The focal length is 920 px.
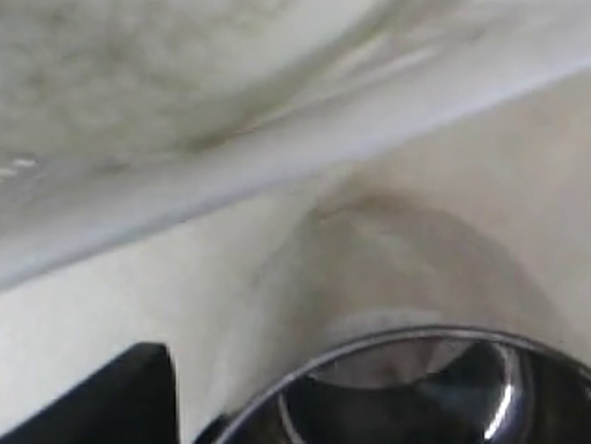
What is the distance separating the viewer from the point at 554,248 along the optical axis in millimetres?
189

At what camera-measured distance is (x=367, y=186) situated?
0.619ft

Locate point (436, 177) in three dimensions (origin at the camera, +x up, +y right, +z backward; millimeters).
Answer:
(9, 29, -187)

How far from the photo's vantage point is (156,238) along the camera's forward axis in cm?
19.4

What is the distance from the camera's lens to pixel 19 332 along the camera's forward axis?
0.199 metres

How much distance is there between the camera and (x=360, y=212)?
0.623 feet

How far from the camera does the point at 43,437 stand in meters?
0.093

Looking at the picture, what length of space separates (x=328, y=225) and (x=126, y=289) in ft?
0.143

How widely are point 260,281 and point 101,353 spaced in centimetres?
3.8

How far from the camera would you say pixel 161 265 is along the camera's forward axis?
195 millimetres

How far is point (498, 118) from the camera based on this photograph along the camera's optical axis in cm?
18.4

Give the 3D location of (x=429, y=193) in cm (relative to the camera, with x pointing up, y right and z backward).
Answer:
(0.6, 2.7, -18.8)

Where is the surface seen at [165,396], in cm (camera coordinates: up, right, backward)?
(-2.1, -1.6, -11.7)

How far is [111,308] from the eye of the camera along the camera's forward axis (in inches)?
7.76
